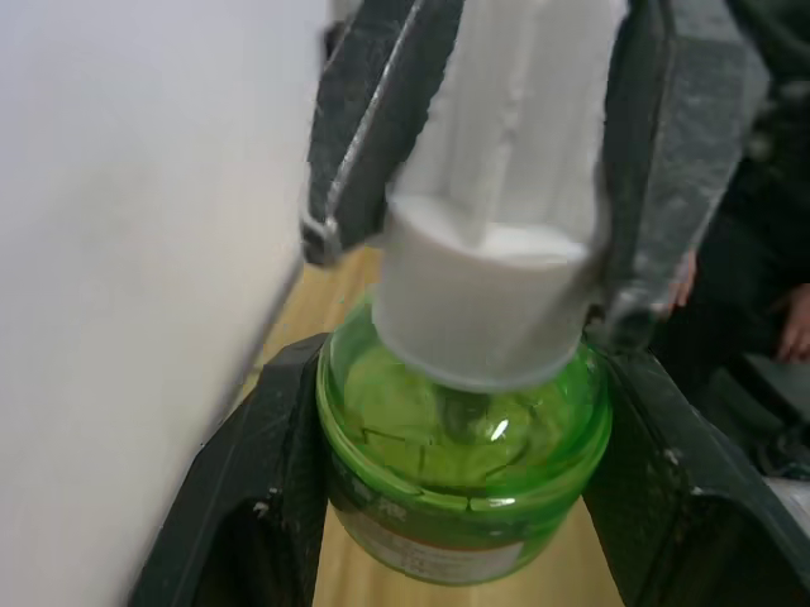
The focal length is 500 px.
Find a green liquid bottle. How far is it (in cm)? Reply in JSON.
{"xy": [461, 460], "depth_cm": 6.2}
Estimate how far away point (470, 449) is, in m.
0.06
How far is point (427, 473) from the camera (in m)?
0.06
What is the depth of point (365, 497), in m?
0.07
